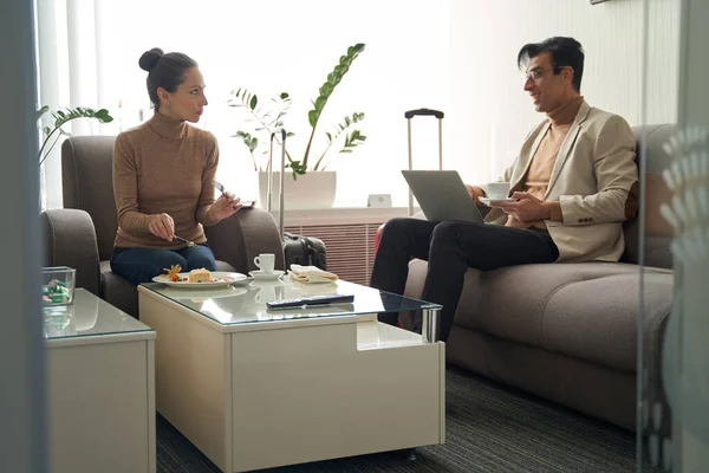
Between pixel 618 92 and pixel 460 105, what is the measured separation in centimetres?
127

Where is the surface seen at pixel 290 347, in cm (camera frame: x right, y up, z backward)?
(-14, -25, -191)

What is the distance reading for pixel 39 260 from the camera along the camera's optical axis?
35 cm

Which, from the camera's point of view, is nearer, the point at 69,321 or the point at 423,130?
the point at 69,321

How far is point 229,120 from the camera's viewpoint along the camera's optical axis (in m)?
4.37

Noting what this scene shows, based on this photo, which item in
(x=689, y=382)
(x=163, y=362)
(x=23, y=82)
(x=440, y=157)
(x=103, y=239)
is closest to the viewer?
(x=23, y=82)

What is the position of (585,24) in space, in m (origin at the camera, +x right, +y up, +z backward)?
(1.01, 0.92, -3.74)

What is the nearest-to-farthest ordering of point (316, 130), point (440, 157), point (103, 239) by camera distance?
point (103, 239) < point (440, 157) < point (316, 130)

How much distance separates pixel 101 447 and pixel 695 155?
1512 millimetres

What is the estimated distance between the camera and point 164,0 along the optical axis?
4.23m

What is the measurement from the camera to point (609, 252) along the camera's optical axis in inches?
111

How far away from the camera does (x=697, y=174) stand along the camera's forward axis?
53cm

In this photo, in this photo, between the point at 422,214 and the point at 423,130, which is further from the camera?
the point at 423,130

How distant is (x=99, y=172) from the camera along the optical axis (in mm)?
3240

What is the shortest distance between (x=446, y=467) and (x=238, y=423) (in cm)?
51

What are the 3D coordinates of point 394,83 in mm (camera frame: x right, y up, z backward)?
(226, 872, -4887)

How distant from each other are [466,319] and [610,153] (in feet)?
2.35

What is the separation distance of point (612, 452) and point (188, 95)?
1.82 metres

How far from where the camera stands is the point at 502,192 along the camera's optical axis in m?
2.85

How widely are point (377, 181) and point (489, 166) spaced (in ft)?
2.31

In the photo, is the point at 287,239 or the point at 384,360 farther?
the point at 287,239

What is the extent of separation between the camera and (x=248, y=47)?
4453 millimetres

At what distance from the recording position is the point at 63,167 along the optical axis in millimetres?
3227
